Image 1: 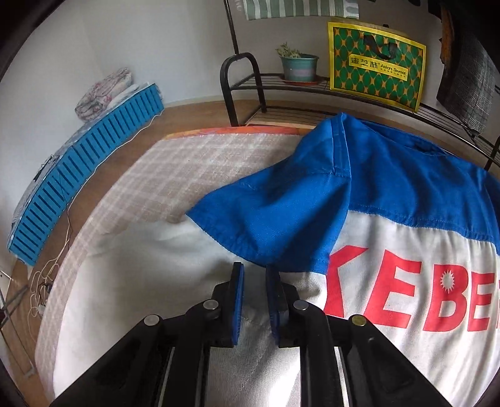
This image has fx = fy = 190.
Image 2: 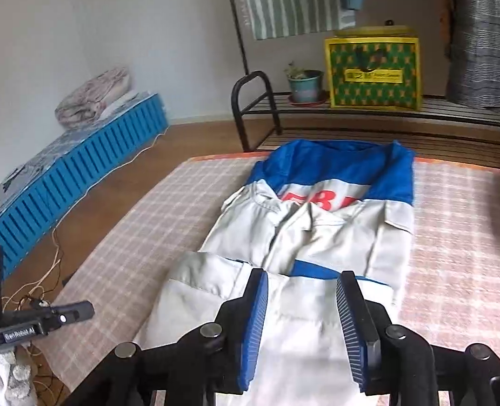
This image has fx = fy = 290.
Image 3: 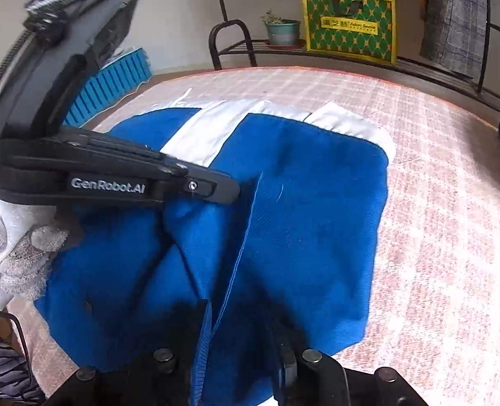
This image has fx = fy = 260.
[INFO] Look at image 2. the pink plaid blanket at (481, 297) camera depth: 24.9 cm
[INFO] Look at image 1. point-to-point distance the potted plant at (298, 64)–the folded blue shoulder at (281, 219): 69.8 cm
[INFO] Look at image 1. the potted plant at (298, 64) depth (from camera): 51.9 cm
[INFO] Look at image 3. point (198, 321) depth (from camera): 9.0 cm
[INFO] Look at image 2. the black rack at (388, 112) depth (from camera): 90.8 cm
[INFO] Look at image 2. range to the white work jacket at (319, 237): 37.3 cm
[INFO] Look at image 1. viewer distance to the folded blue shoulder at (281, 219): 13.2 cm
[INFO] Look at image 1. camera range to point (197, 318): 6.6 cm
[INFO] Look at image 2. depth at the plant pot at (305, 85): 106.5 cm
